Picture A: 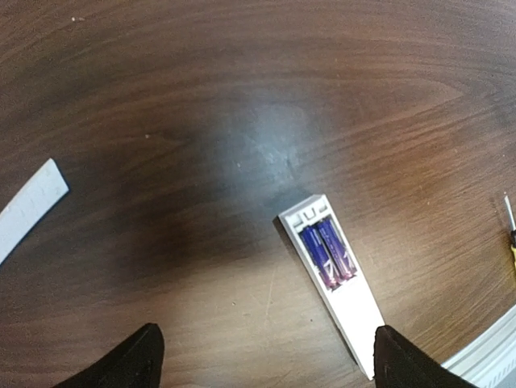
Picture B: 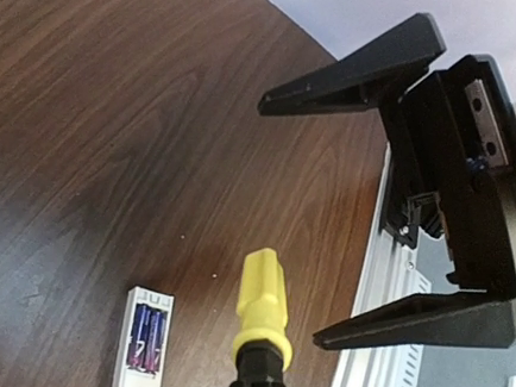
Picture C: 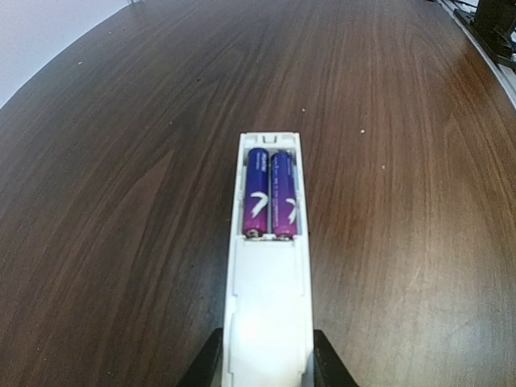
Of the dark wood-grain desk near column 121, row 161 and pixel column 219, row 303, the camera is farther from the dark wood-grain desk near column 121, row 161.
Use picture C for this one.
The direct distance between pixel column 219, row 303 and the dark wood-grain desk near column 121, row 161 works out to 4.7 inches.
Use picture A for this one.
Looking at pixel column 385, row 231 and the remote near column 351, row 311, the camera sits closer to the remote near column 351, row 311.
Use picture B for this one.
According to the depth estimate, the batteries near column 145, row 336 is 10.1 inches from the camera.
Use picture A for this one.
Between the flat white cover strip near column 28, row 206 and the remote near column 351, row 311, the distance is 9.8 inches.
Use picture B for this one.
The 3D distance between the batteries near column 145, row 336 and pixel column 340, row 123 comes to 15.5 inches.
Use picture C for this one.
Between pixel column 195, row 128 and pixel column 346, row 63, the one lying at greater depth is pixel column 346, row 63.
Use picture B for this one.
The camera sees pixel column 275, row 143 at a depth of 17.5 inches.
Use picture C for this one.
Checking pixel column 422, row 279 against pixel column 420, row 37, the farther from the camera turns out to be pixel column 420, row 37.
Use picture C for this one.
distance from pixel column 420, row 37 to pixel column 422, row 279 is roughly 11.4 inches
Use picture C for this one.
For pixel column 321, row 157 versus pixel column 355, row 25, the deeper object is pixel column 355, row 25.
